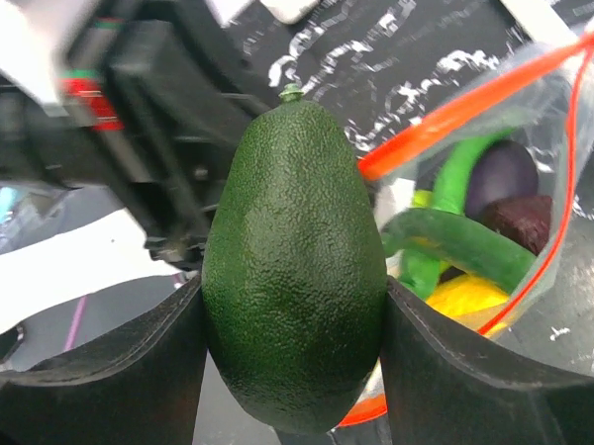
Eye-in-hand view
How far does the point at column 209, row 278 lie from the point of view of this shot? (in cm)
12.2
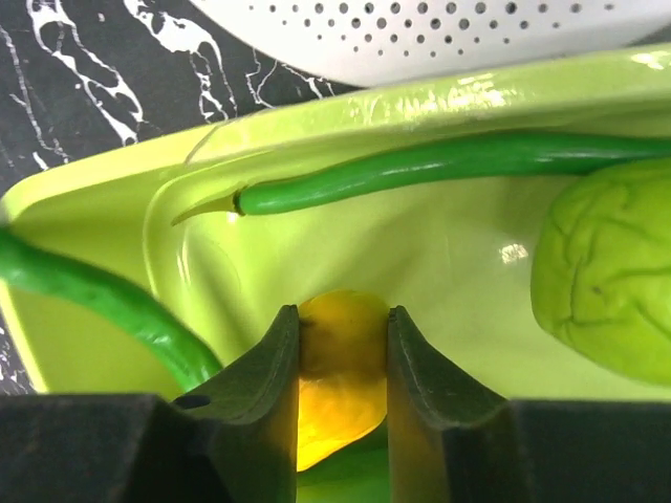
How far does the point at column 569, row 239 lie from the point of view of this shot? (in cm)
12.7
